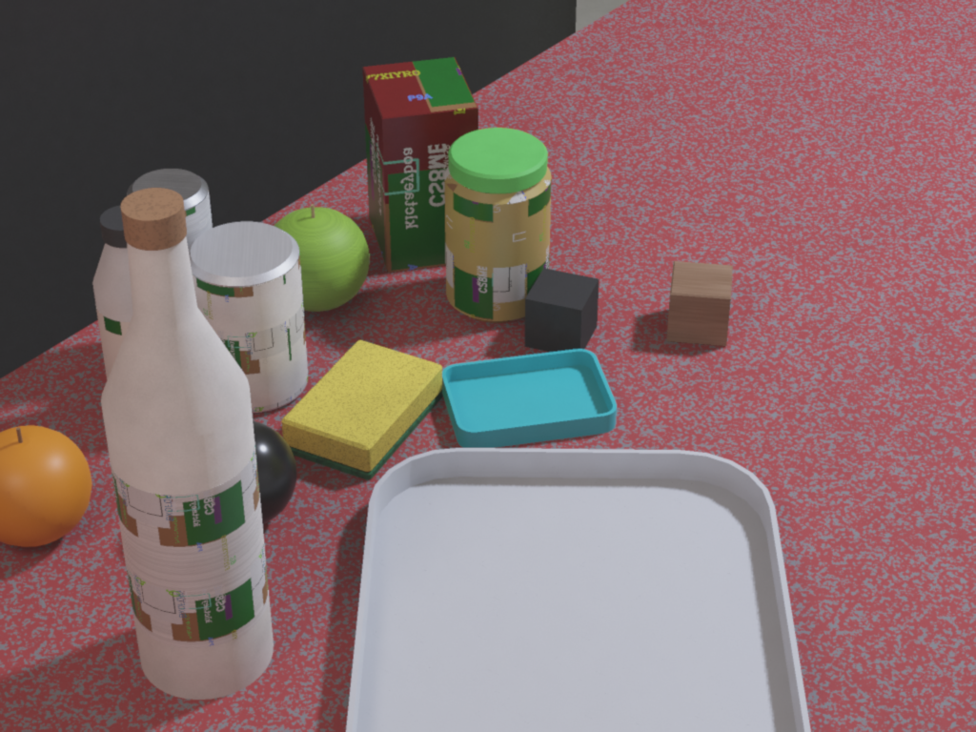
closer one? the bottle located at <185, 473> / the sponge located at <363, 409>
the bottle
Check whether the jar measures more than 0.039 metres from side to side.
yes
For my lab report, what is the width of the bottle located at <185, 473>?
0.07 metres
